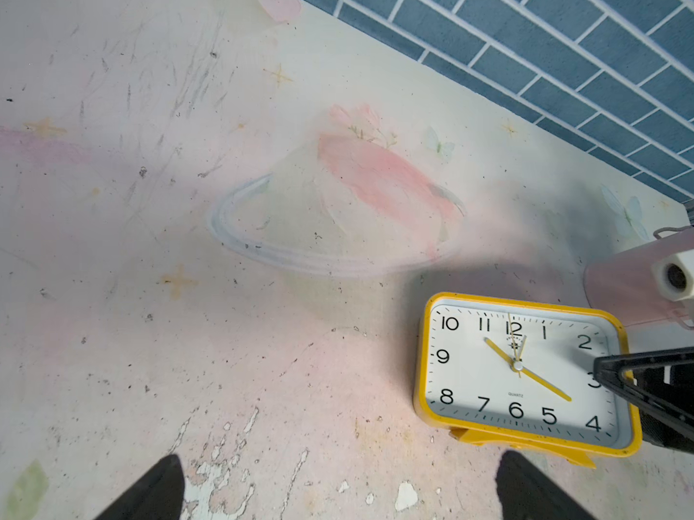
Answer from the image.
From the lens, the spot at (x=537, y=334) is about 280 millimetres away.
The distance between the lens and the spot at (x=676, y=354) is 212 millimetres.
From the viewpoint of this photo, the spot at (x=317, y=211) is 296 millimetres away.
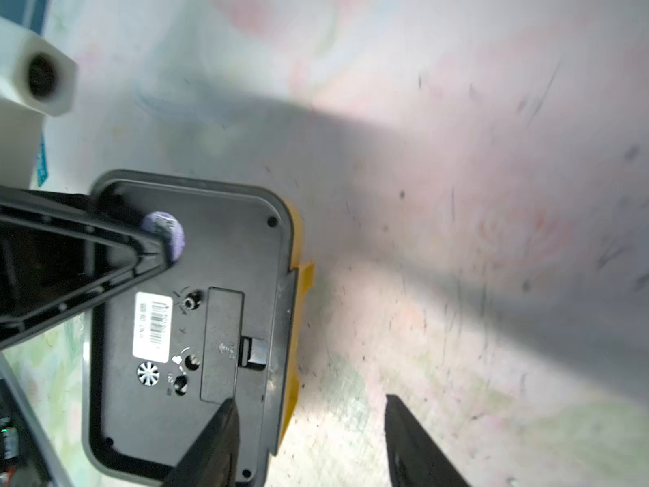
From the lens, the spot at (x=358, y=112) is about 180 millimetres away.
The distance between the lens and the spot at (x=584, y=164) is 134 millimetres.
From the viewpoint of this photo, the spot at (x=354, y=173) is 178 millimetres away.
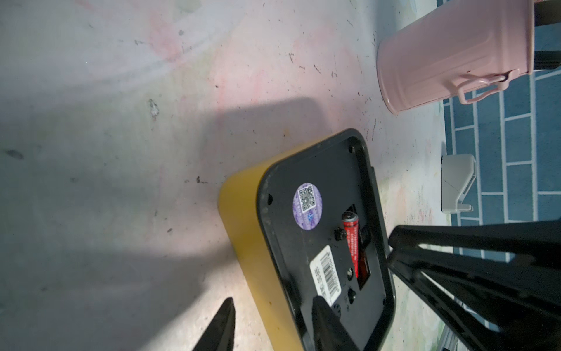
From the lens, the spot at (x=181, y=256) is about 95 millimetres away.
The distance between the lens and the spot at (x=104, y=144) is 78 millimetres.
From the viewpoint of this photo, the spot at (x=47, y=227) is 68 millimetres away.
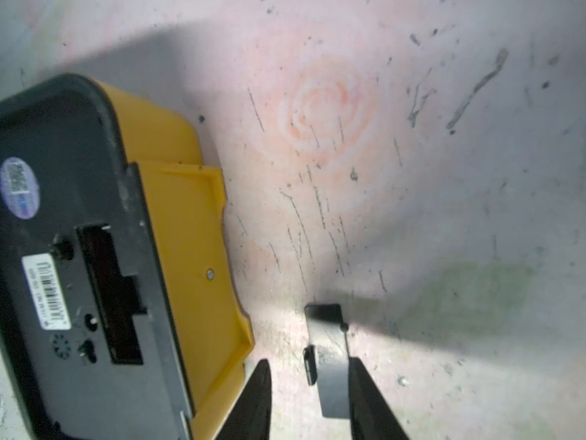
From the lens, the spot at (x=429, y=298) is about 98 millimetres away.
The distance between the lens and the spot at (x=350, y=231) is 104 millimetres.
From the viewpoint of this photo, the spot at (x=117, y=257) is 96 millimetres away.
